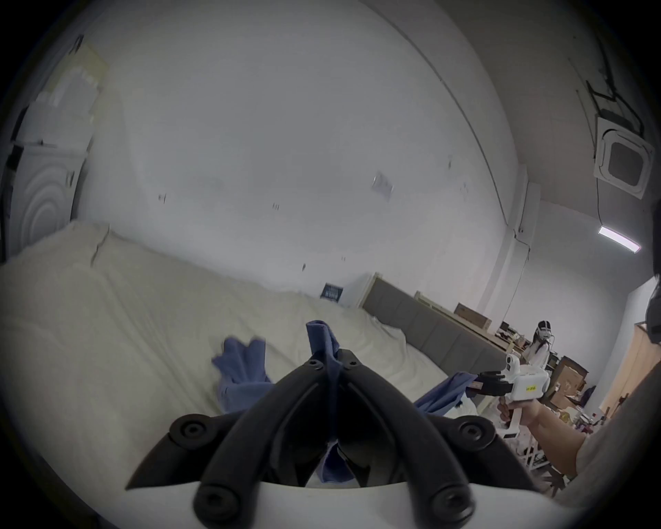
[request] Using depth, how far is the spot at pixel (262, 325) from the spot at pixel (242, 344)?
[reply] 0.22 metres
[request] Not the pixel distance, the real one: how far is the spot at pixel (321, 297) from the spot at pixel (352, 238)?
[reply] 0.50 metres
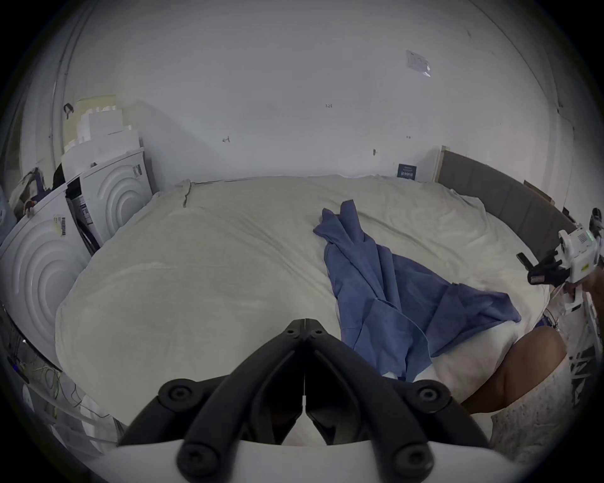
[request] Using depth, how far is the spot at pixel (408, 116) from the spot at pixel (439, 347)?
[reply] 1.38 metres
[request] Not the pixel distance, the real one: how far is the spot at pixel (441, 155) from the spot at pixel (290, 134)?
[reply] 1.17 metres
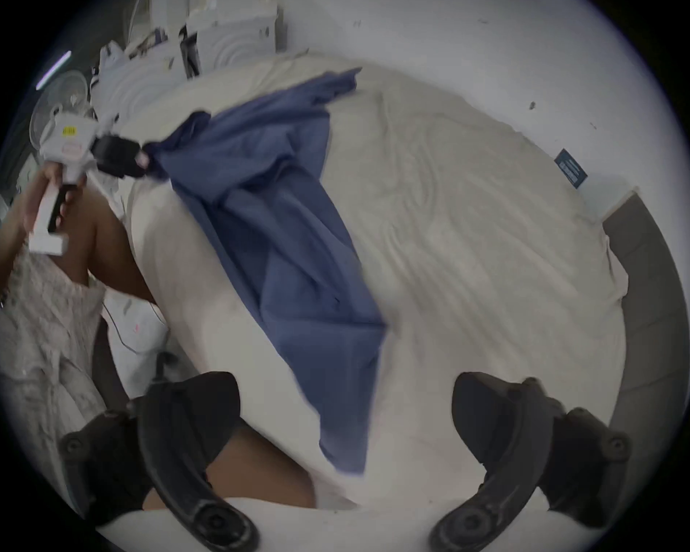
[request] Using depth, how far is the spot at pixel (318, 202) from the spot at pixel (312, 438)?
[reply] 0.24 metres
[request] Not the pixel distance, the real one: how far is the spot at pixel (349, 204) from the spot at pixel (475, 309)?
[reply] 0.19 metres
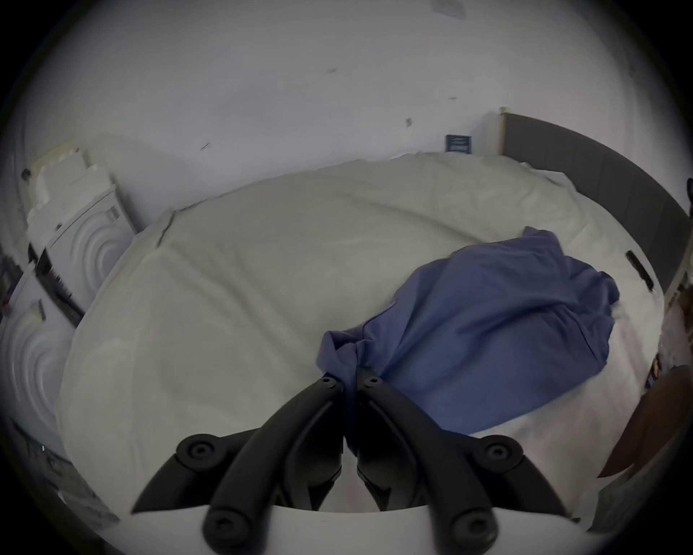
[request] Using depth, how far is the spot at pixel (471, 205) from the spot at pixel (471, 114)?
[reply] 0.91 metres
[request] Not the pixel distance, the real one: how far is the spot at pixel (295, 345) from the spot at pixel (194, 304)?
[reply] 0.20 metres
